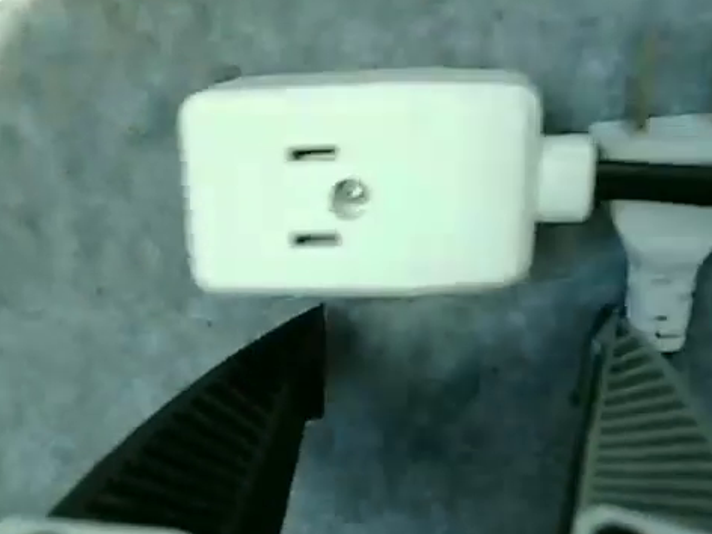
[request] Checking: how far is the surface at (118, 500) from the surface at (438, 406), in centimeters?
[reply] 5.8
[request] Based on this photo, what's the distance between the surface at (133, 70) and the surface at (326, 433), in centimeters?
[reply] 7.1
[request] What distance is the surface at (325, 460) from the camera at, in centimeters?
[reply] 13.0
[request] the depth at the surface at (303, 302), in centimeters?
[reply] 11.5
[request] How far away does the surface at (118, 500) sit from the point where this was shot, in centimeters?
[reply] 8.6
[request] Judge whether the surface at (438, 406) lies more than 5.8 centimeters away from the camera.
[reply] yes
